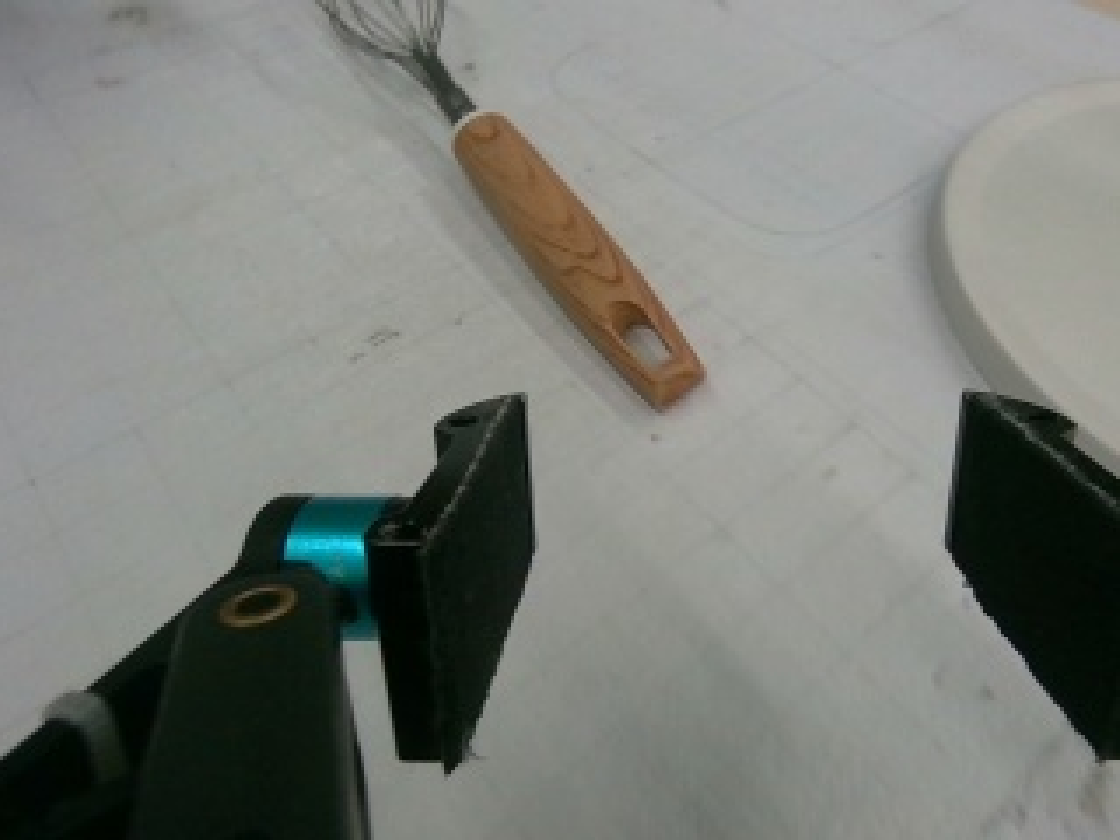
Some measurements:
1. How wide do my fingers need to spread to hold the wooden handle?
0.021 metres.
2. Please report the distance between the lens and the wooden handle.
0.212 metres.
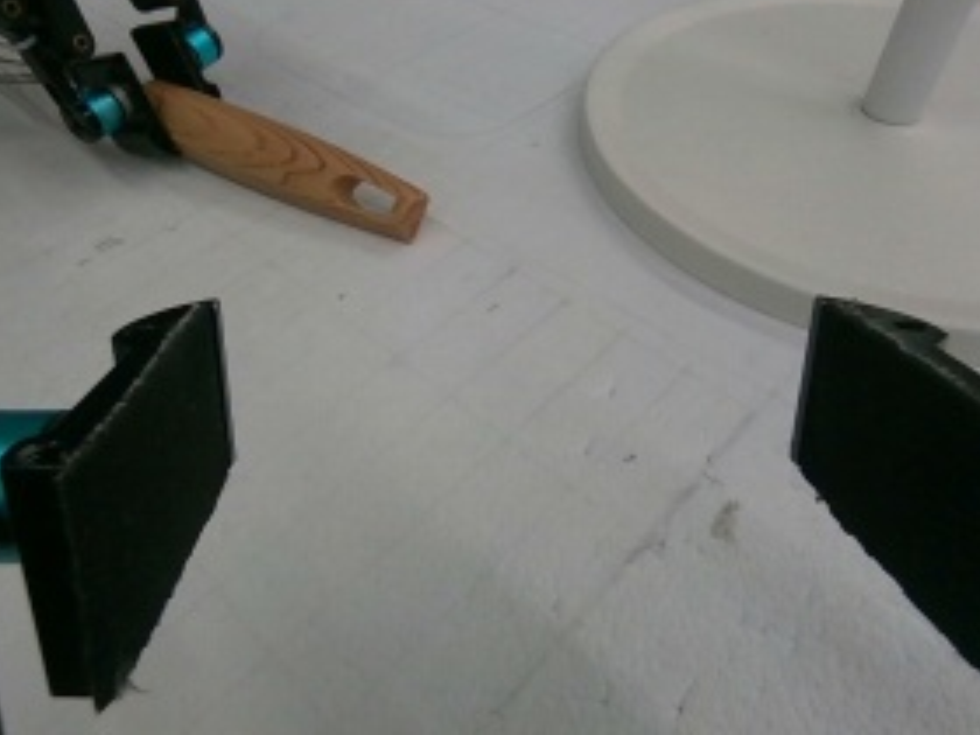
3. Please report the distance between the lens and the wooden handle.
0.252 metres.
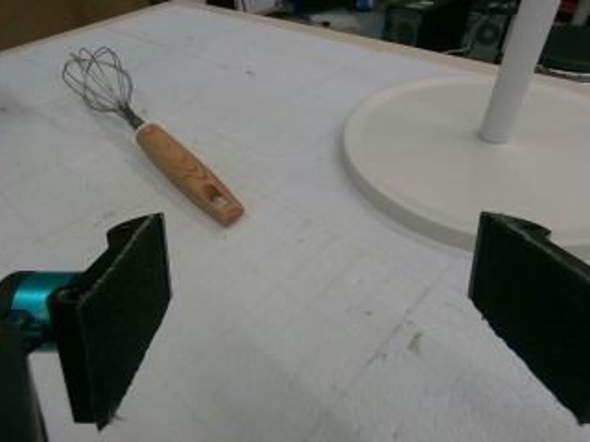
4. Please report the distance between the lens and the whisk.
0.445 metres.
